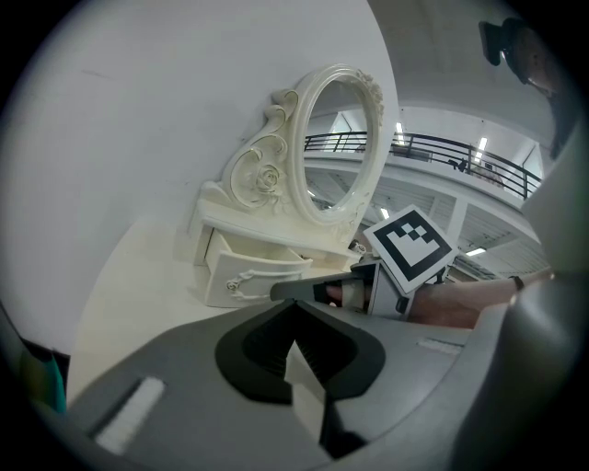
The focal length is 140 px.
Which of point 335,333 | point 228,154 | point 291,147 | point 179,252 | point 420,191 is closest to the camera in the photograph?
point 335,333

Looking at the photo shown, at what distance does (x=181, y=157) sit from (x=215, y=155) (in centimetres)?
7.2

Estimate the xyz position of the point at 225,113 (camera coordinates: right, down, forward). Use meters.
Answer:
(-0.149, -0.263, 0.224)

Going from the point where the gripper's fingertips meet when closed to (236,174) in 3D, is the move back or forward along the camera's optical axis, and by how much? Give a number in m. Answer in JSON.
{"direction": "forward", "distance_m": 0.158}

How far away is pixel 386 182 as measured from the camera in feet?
9.243

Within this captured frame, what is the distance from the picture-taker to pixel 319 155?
372.1 centimetres

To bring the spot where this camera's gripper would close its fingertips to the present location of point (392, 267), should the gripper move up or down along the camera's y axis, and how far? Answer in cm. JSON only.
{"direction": "up", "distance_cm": 2.9}

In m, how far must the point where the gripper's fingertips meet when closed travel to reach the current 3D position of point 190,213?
0.301

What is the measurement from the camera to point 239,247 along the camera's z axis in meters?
0.221

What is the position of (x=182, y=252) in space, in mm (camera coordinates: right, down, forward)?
(-220, 35, 230)

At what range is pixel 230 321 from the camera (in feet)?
0.230

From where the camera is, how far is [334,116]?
352.5 cm

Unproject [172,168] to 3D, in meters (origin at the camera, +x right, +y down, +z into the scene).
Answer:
(-0.244, -0.134, 0.210)

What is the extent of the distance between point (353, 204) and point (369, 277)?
608 mm

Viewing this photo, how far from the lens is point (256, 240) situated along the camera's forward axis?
23.2cm

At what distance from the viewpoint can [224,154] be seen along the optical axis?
264 mm

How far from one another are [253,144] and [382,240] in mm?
302

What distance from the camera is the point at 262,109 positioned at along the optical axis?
26.4cm

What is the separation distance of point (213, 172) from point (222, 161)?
0.102 feet

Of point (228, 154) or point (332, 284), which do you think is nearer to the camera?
point (332, 284)

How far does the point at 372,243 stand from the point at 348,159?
3.963 m

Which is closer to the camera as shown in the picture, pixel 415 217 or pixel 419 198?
pixel 415 217

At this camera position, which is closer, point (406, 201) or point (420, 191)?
point (420, 191)

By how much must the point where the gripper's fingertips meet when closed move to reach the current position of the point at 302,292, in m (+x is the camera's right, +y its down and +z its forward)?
(0.001, 0.006, 0.029)

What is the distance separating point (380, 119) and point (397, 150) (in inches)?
129.45

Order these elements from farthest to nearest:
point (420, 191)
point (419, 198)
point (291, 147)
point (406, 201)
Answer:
point (406, 201) → point (419, 198) → point (420, 191) → point (291, 147)

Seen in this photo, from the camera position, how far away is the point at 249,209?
31.9cm
